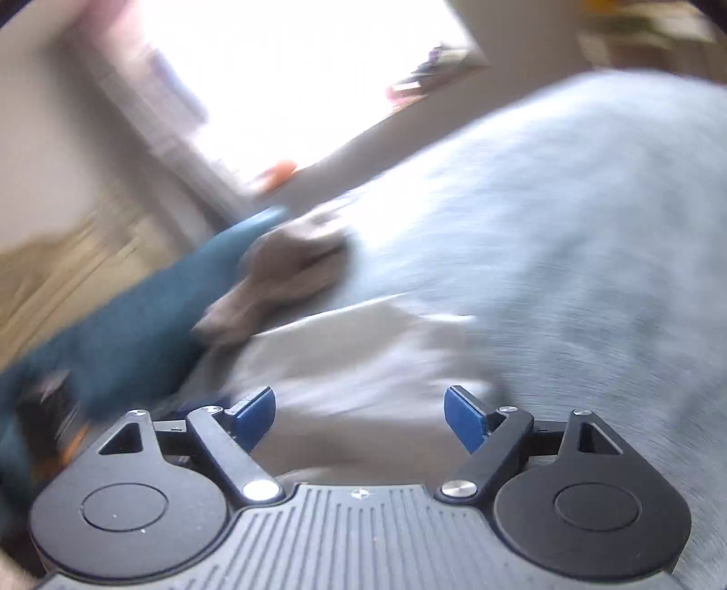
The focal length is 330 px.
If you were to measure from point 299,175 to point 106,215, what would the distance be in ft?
3.367

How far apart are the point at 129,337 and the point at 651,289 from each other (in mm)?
938

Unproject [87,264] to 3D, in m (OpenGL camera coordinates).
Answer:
(-1.138, 0.198, -1.060)

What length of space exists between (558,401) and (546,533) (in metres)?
0.192

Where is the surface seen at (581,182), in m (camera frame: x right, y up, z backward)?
(0.284, 0.167, -0.346)

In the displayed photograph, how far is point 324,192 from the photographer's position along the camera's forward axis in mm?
1708

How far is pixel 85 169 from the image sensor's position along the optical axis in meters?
1.156

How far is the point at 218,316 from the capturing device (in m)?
0.671

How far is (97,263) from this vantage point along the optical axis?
110.9 centimetres

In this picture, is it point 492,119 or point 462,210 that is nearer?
point 462,210

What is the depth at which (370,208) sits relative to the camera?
0.793 metres

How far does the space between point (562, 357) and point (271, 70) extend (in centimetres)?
254.7

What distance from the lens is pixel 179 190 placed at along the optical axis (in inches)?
60.72

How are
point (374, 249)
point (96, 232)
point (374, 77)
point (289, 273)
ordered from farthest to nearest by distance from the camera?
point (374, 77), point (96, 232), point (289, 273), point (374, 249)

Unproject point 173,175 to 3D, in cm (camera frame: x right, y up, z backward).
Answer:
(-99.9, 72.6, -149.5)

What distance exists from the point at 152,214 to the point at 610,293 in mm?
1850

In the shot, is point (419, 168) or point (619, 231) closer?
point (619, 231)

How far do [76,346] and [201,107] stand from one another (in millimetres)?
1679

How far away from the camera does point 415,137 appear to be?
1476mm

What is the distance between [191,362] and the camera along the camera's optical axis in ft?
2.471

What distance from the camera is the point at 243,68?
187.1 centimetres

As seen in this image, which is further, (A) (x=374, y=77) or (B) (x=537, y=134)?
(A) (x=374, y=77)

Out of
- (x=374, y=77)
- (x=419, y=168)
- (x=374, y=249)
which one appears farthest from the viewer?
(x=374, y=77)
